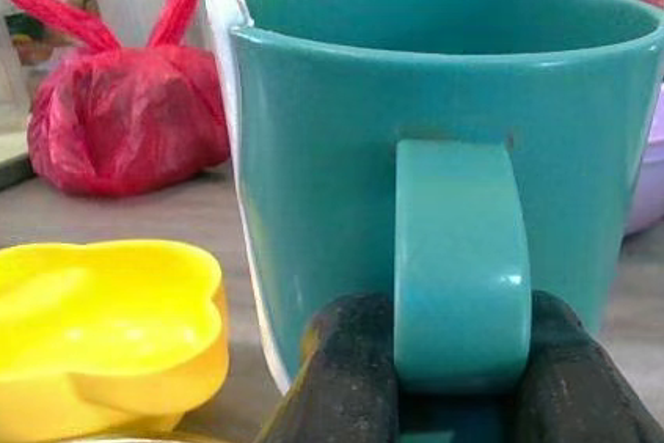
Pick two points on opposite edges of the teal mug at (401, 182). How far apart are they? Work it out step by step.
Physical size ~ 7.1 cm
Opposite edges: (241, 170), (628, 200)
Apparent size = sqrt((628 - 241)**2 + (200 - 170)**2) = 388 px
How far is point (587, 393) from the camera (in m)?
0.07
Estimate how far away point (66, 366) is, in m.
0.19
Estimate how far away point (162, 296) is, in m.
0.27
